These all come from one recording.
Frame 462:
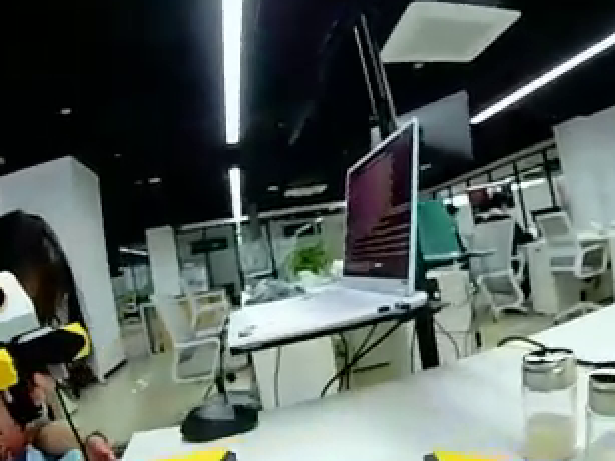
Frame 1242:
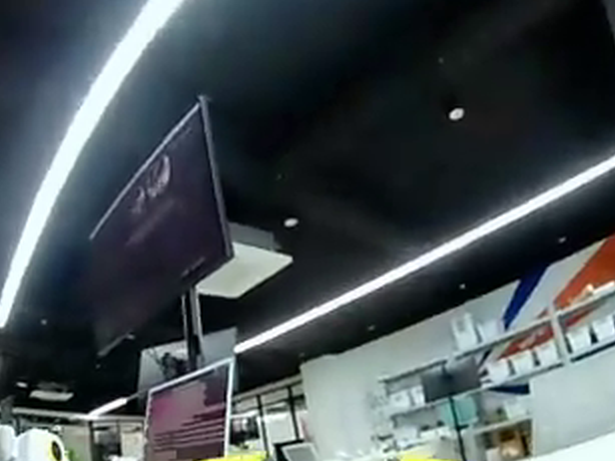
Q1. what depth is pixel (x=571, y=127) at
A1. 10.0 feet

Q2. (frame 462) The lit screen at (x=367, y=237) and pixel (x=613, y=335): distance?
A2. 1.5 feet

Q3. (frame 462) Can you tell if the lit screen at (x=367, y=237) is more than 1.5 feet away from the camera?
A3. yes

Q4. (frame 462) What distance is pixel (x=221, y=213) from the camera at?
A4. 18.2 feet

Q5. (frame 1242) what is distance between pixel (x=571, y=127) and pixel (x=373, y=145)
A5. 5.9 feet

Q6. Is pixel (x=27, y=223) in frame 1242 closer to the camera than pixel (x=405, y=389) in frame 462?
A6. no

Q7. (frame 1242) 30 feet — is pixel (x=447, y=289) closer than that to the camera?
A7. yes

